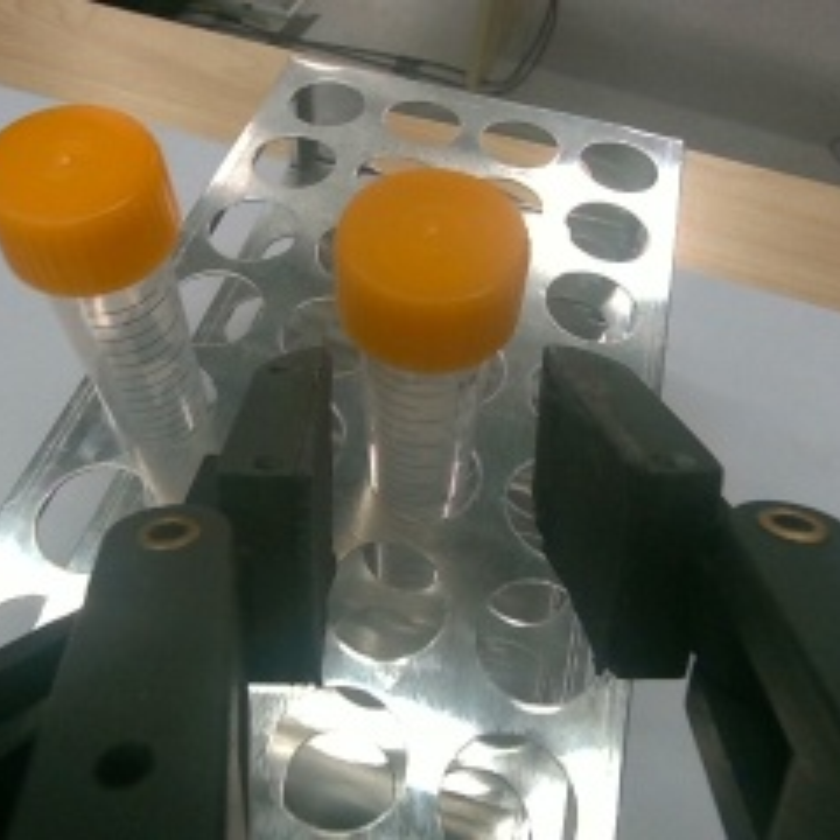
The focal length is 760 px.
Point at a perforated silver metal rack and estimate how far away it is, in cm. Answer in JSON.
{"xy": [456, 736], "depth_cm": 10.4}
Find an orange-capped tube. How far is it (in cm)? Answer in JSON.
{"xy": [428, 236], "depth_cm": 8.0}
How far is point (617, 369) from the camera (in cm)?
9.6
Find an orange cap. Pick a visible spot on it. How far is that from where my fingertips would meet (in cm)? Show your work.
Where the fingertips would meet: pixel (440, 464), depth ≈ 11.2 cm
Orange cap: pixel (75, 194), depth ≈ 8.3 cm
Forward = object depth − fingertip depth = 8.3 − 11.2 = -2.9 cm
Right of the fingertips ≈ -4.2 cm
Down from the fingertips ≈ -3.1 cm
Distance = √(forward² + right² + down²) = √((-2.9)² + (-4.2)² + (-3.1)²) = 6.0 cm
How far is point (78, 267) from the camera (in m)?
0.085
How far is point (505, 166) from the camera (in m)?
0.174
